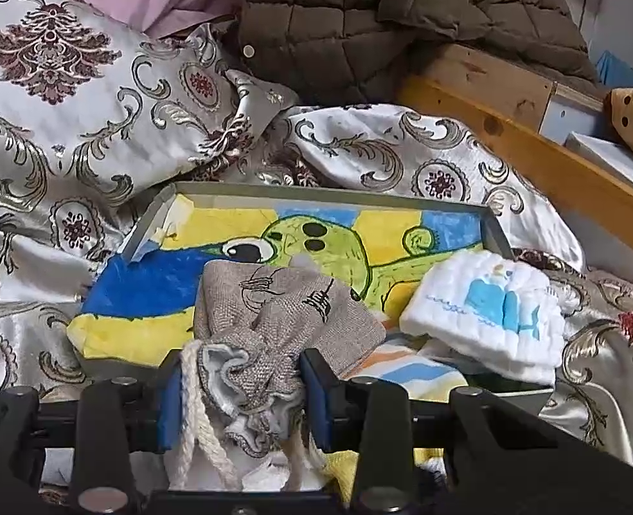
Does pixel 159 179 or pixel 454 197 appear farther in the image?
pixel 454 197

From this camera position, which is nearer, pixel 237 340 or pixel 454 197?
pixel 237 340

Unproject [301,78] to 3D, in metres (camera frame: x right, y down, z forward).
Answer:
(-0.018, -0.282, 0.724)

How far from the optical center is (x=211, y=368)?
0.133 m

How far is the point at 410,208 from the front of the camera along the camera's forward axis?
0.514 meters

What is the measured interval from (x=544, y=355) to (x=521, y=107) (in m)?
0.403

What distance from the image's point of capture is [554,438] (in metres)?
0.077

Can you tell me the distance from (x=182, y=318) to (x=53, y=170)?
198 millimetres

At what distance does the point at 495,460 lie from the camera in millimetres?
70

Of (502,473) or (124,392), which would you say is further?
(124,392)

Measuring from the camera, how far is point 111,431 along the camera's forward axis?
7.4 cm

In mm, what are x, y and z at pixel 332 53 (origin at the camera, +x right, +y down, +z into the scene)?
(31, -307, 680)

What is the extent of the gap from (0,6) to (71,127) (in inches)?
10.21

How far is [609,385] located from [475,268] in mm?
166

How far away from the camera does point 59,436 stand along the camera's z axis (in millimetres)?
81

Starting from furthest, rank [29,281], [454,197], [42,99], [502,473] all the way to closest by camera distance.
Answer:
1. [454,197]
2. [42,99]
3. [29,281]
4. [502,473]

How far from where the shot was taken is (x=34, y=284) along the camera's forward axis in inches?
15.32

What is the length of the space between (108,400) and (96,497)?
0.105 ft

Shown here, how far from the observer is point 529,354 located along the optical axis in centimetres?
30.5

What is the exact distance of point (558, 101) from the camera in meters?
0.569

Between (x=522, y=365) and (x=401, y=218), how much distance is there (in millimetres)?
242

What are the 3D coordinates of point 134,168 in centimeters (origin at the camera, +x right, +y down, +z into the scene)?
(-18.3, -9.0, 45.5)

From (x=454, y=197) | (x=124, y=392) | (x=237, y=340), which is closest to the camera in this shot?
(x=124, y=392)
